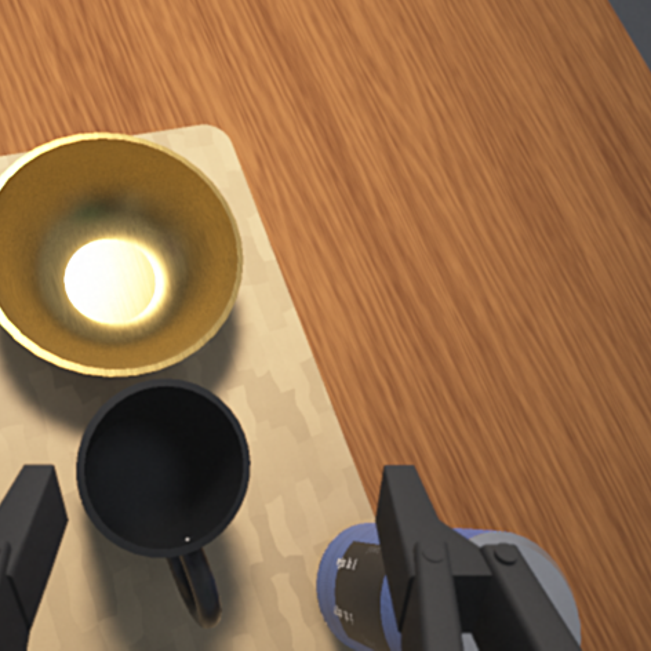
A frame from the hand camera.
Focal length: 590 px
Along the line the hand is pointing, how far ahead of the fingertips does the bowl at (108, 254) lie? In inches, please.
8.0 inches
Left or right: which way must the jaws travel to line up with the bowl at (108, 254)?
left
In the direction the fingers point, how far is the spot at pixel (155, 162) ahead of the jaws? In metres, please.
0.216 metres
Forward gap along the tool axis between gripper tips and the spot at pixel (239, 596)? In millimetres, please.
80 millimetres
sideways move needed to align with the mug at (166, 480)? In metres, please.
left 0.039 metres
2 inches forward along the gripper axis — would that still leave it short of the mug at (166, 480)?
yes
